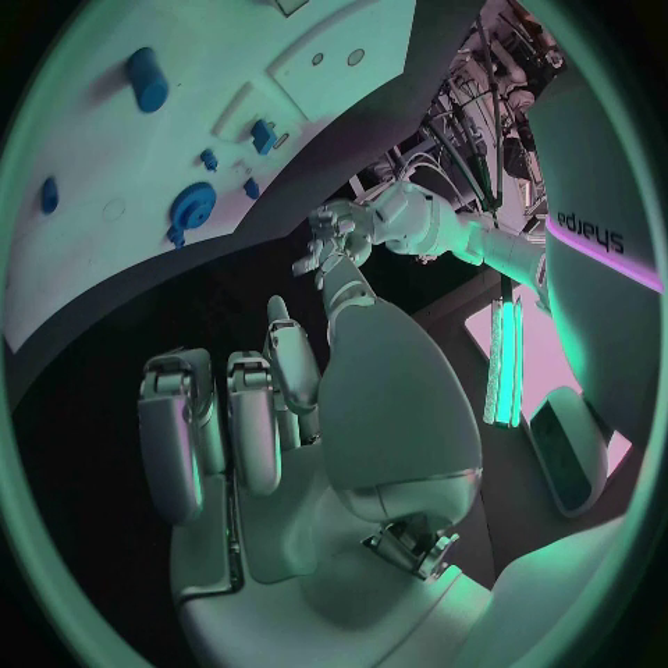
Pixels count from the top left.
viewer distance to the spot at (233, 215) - 28 cm.
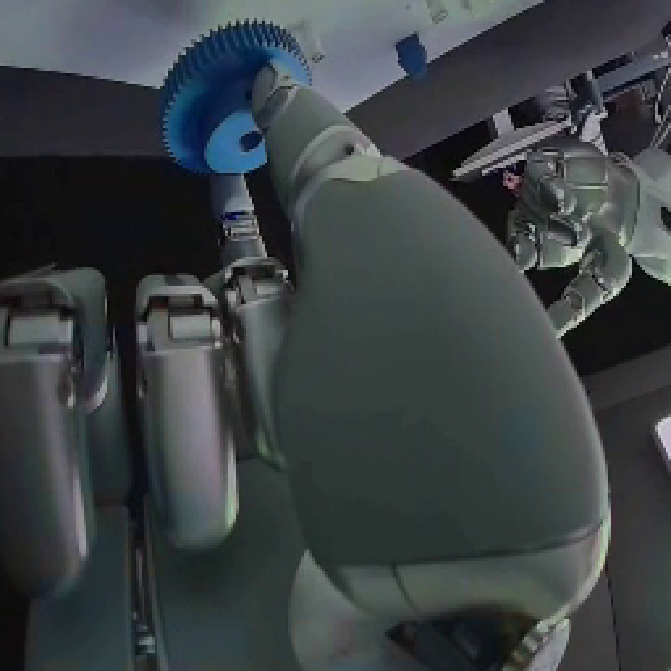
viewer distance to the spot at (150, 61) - 13 cm.
